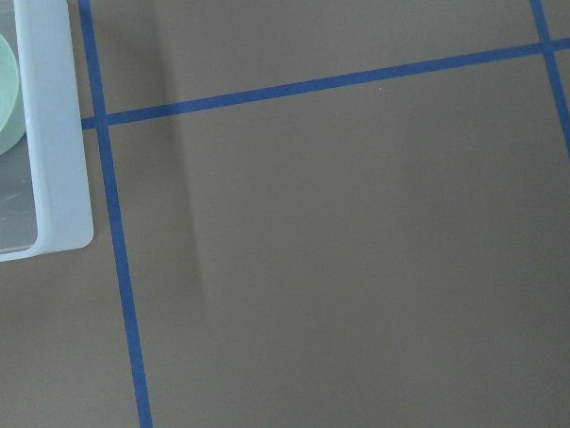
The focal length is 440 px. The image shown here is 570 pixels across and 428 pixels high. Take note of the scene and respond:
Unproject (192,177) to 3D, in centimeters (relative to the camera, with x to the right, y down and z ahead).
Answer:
(-8.0, -3.2, 37.6)

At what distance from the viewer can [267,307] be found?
1.213 feet

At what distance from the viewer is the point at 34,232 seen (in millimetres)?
365

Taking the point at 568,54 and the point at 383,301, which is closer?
the point at 383,301

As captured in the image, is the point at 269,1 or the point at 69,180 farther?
the point at 269,1

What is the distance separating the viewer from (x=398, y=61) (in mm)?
391

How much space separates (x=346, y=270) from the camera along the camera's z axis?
14.76 inches

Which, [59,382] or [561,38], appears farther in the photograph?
[561,38]

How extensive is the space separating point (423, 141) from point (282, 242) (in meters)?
0.152

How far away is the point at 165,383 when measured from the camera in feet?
1.185

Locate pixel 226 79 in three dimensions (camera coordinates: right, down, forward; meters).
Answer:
(-0.051, -0.118, 0.383)

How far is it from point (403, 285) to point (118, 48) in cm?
32.2

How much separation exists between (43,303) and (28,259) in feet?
0.129

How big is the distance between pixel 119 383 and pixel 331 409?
0.580ft

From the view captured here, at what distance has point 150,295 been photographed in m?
0.366

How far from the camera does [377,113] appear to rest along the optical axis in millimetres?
387

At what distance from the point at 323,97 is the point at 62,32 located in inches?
8.85

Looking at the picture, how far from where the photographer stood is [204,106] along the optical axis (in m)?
0.381

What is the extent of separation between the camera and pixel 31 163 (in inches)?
10.57

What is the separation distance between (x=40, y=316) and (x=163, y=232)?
0.402 ft

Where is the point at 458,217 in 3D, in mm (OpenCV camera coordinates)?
(150, 3, 382)

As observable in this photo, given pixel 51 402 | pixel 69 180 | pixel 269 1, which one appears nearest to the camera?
pixel 69 180

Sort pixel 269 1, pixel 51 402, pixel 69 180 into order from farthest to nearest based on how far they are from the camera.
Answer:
1. pixel 269 1
2. pixel 51 402
3. pixel 69 180
